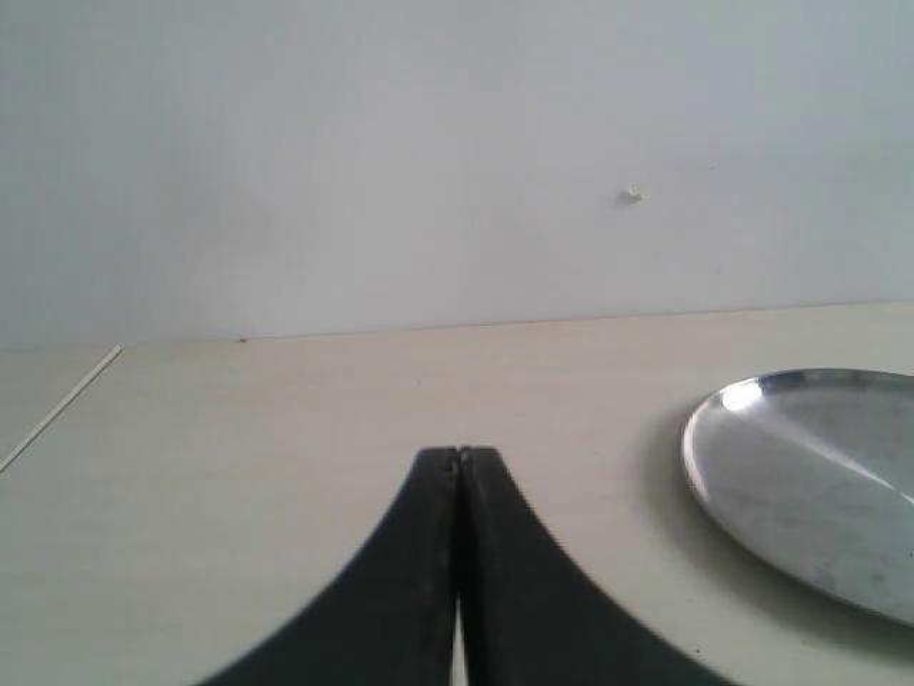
How much left-right adjustment before the fingers are lined up with the plate seen at (807, 479), in centimeters? Digits only. Positive means right. Answer: 22.2
What's the forward offset of the plate seen at (807, 479) from the fingertips along the tool axis, in centimeters? Digits only. Answer: 28.4
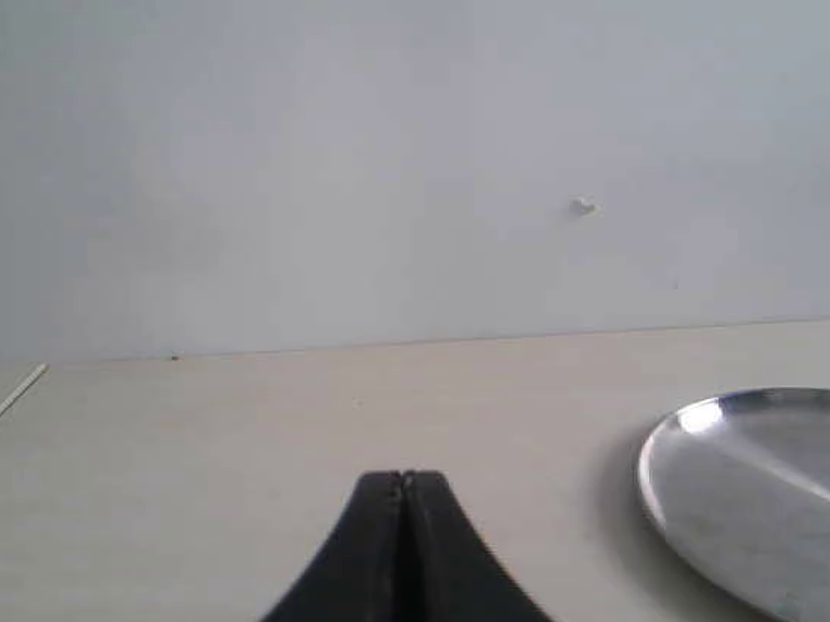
How much left-right adjustment before the fingers are lined up with the plate seen at (778, 505), in centimeters? Digits only. Positive means right. Answer: 22.7
What's the forward offset of the plate seen at (778, 505) from the fingertips along the tool axis, in centimeters? Digits only. Answer: 28.3
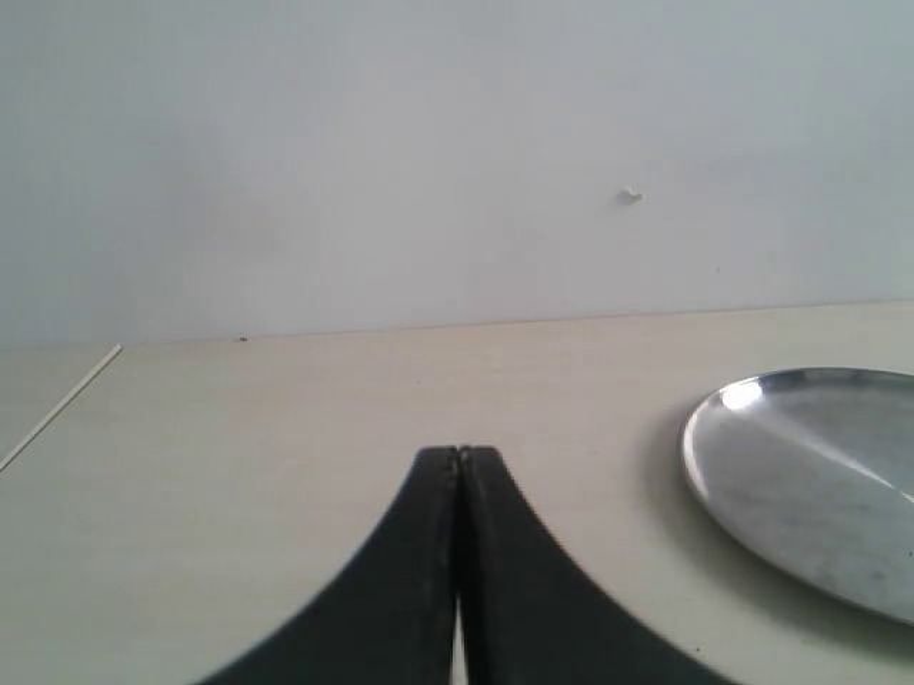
How much left-right adjustment before the fingers are lined up with the plate seen at (814, 478), in centimeters? Digits only. Count right as positive. Answer: 22.7
What's the forward offset of the plate seen at (814, 478) from the fingertips along the tool axis, in centimeters? Digits only. Answer: 28.3
